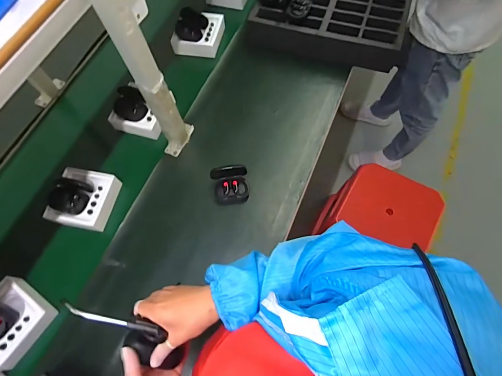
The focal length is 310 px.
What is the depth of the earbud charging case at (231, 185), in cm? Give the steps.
Edge pixels: (229, 165), (229, 205)
True size across the view ≈ 9.8 cm
Size in the image = 205 - 165 = 40 px
Distance = focal length * true size / size in the image = 310 * 9.8 / 40 = 76.0 cm
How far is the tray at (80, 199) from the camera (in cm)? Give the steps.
Edge pixels: (52, 190), (112, 210)
True size across the view ≈ 15.8 cm
Size in the image = sqrt((112 - 52)^2 + (210 - 190)^2) = 63 px
Distance = focal length * true size / size in the image = 310 * 15.8 / 63 = 77.7 cm
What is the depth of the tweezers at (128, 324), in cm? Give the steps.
Edge pixels: (64, 303), (167, 335)
True size across the view ≈ 14.6 cm
Size in the image = sqrt((167 - 64)^2 + (335 - 303)^2) = 108 px
Distance = focal length * true size / size in the image = 310 * 14.6 / 108 = 41.9 cm
